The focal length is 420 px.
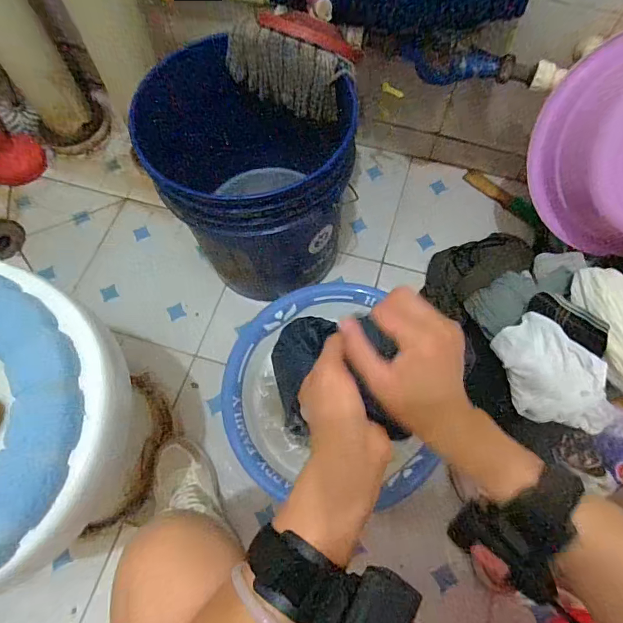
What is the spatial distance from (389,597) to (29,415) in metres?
0.338

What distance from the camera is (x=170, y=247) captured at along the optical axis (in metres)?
0.915

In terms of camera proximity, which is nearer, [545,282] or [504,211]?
[545,282]

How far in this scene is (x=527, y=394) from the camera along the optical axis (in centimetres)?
61.2

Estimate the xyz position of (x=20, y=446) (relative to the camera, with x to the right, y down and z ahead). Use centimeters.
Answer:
(-25.2, 11.7, 37.3)

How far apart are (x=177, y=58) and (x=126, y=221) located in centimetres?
45.0

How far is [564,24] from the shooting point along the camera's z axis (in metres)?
0.653

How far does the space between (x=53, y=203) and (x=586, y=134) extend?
1.045 m

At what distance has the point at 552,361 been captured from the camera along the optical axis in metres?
0.587

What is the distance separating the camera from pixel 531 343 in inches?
23.48

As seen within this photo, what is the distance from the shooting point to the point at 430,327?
0.282m

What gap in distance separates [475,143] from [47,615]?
1.137m

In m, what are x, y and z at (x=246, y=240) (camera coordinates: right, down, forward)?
(-0.104, -0.113, 0.682)

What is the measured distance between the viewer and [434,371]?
0.279 metres

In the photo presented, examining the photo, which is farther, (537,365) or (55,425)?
(537,365)

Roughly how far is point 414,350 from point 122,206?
2.903 ft

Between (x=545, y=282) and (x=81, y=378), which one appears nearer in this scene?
(x=81, y=378)

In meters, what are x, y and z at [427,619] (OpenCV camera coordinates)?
(0.175, 0.465, 0.635)

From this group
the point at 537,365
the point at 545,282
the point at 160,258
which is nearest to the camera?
the point at 537,365

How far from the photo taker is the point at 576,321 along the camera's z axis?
593mm

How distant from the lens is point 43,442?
1.246 ft

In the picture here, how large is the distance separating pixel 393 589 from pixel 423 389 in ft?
0.384

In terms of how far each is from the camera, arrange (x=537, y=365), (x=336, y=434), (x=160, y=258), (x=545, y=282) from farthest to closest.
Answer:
(x=160, y=258) → (x=545, y=282) → (x=537, y=365) → (x=336, y=434)
